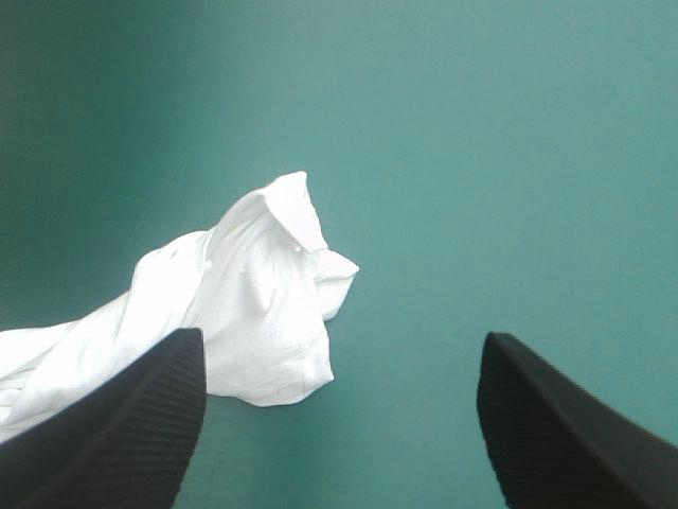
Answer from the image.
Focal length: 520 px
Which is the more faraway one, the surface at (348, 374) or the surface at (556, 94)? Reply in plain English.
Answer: the surface at (556, 94)
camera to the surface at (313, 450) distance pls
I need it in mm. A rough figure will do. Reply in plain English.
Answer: Approximately 334 mm.
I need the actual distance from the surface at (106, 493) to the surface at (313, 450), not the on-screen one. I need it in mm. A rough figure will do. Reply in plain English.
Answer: Somewhere around 280 mm.
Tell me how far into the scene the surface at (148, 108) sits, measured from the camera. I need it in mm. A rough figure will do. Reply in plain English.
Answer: The camera is 376 mm from the surface at (148, 108).
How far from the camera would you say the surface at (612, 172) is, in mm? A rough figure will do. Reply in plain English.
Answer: That's 397 mm.
